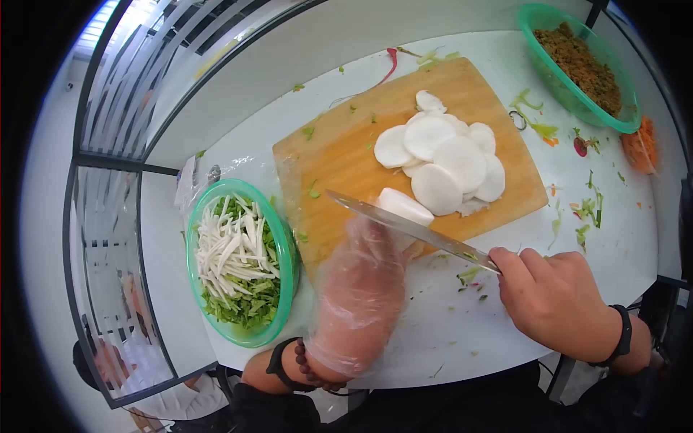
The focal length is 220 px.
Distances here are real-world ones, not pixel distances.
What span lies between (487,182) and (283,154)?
0.27m

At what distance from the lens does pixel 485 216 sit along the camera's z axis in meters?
0.21

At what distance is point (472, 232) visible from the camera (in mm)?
215

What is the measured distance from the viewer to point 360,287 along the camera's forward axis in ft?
0.57

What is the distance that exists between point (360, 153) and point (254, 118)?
24.3 cm

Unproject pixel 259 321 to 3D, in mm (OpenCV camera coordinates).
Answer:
(-140, 130, 271)

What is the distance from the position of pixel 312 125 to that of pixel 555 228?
0.35 m

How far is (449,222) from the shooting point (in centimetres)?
22.1

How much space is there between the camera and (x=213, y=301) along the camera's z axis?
0.26 meters

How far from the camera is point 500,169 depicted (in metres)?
0.20

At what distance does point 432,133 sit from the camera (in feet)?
0.66

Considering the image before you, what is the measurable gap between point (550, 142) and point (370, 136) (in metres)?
0.24

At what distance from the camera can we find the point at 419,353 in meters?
0.25

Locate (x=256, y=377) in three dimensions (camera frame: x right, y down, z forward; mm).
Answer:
(-137, 198, 226)

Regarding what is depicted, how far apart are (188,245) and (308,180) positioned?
9.57 inches

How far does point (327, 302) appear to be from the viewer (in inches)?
7.04

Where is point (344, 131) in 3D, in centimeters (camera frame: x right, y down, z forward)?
(-1.8, -12.5, 26.3)
